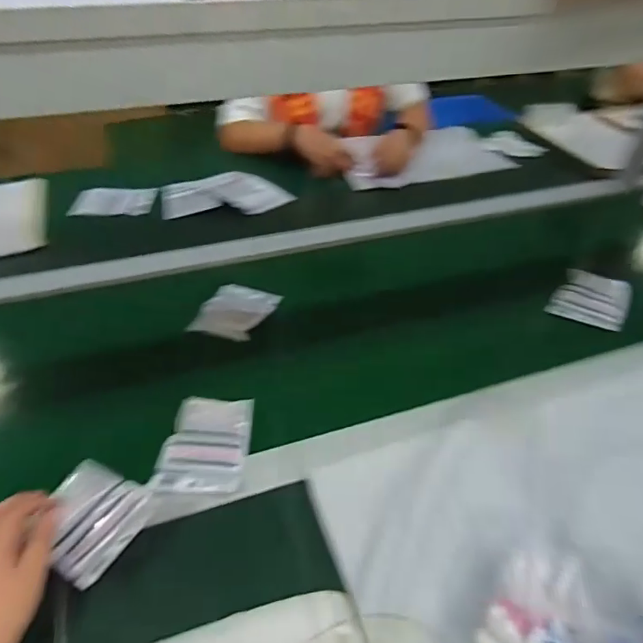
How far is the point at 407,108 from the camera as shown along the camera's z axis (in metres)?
1.290

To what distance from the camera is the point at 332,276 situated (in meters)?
0.844

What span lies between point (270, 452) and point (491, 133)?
103.7cm

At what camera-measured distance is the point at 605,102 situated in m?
1.581

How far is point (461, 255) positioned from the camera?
29.18 inches

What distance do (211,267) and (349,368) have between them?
297mm

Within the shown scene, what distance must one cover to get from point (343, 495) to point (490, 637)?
0.194 m

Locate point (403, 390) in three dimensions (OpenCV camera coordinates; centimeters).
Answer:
(13.3, 11.1, 79.1)

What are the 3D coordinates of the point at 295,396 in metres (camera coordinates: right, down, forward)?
(-0.046, 0.131, 0.851)

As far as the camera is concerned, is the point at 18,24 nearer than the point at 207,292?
Yes

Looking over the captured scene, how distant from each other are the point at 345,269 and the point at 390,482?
389mm

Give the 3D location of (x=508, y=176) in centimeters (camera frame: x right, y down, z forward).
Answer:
(44.6, -34.5, 116.5)

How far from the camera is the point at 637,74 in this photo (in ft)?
4.919

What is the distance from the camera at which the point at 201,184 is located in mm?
1023

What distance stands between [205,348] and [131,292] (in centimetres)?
15.2

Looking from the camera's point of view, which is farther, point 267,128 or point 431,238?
point 267,128

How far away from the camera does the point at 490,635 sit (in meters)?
0.414

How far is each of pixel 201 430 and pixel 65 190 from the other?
66.6 cm

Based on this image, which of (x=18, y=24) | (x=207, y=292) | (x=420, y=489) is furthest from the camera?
(x=207, y=292)

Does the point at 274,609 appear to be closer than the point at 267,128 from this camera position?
Yes

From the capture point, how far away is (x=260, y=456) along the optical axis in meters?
0.577

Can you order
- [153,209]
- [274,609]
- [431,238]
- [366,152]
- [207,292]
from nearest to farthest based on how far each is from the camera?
[274,609], [431,238], [207,292], [153,209], [366,152]

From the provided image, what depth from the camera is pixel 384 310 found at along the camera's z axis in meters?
0.816
